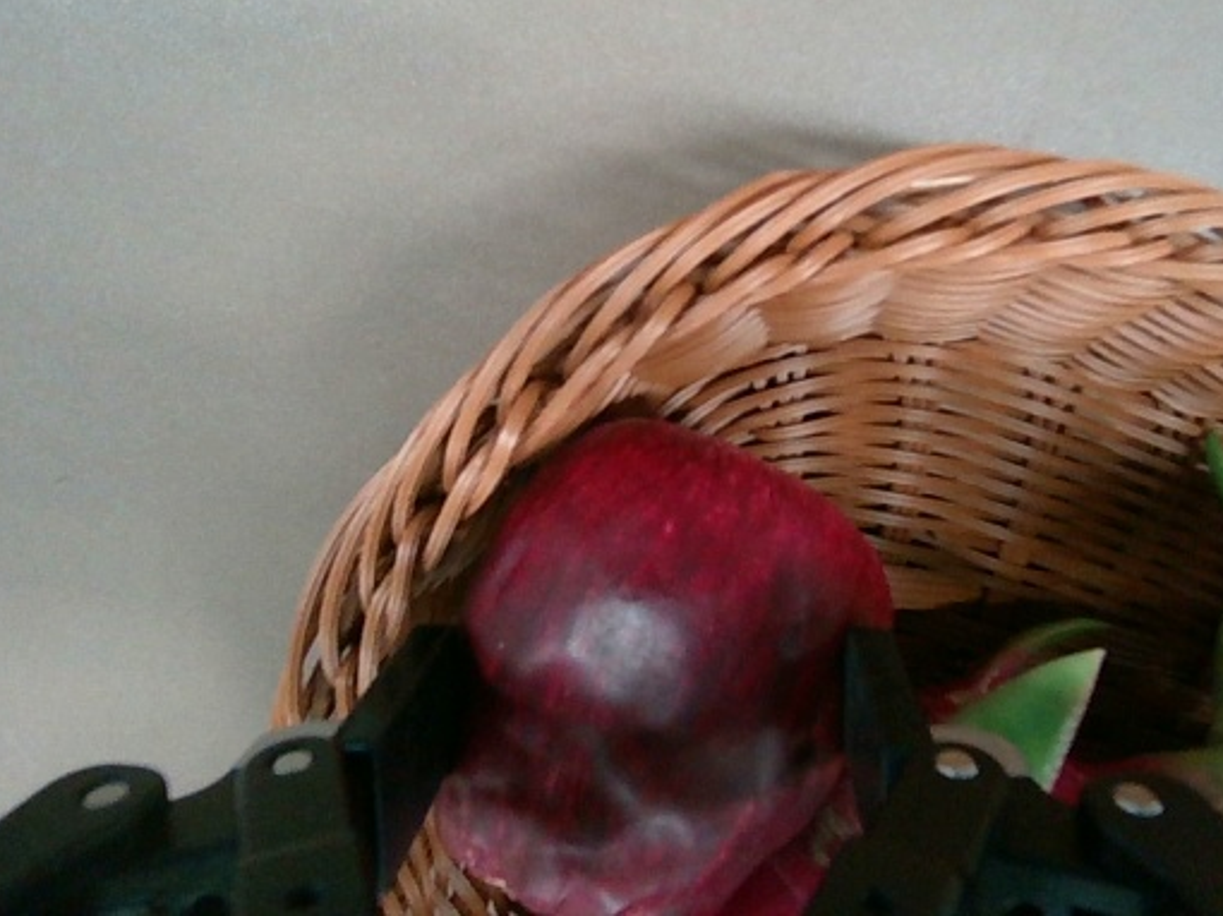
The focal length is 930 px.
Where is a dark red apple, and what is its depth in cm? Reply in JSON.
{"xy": [653, 617], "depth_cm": 12.6}
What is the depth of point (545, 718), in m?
0.126
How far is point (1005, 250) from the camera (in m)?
0.145
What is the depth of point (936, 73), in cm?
20.4
